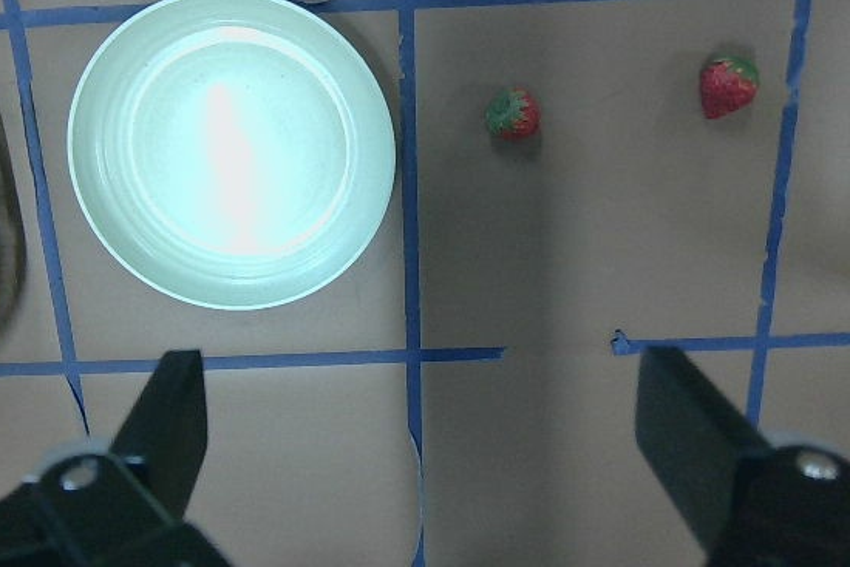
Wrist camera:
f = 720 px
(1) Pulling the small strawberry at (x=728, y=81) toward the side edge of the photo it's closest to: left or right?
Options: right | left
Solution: right
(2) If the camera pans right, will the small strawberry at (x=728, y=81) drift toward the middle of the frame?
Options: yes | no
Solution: yes
